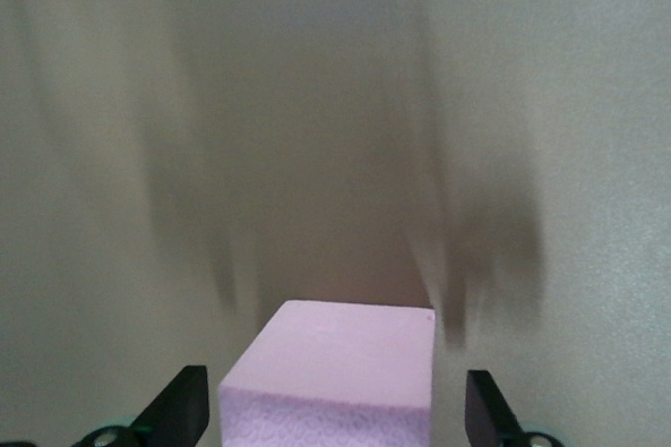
What depth does the camera see the pink block at [325, 397] at? Answer in a sentence. Looking through the camera, the pink block at [325, 397] is about 0.114 m away.
